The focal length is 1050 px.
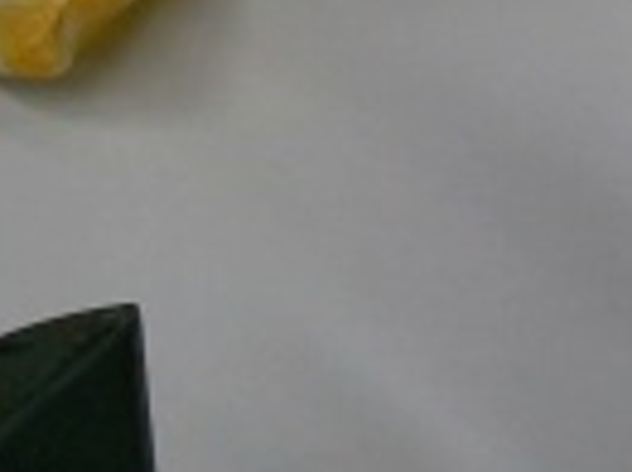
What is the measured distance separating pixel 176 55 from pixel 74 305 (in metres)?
0.052

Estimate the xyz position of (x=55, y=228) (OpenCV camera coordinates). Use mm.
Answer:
(-40, -1, 180)

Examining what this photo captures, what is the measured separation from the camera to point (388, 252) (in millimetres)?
161

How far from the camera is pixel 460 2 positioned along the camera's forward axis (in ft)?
0.617

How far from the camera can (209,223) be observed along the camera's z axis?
0.173m

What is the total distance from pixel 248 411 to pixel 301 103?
0.186ft

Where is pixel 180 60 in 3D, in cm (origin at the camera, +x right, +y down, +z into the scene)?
(-2.2, -3.1, 19.5)

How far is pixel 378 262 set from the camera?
0.161 meters

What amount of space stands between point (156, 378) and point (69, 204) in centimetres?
3.8

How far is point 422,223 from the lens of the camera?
16.3 centimetres

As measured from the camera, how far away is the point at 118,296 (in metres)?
0.169

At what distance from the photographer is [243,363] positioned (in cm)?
15.7

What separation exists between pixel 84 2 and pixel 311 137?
40mm

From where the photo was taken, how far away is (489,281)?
0.154 m

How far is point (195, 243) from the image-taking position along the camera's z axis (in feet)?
0.563

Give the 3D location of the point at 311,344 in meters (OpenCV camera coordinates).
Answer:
(0.000, 0.016, 0.156)
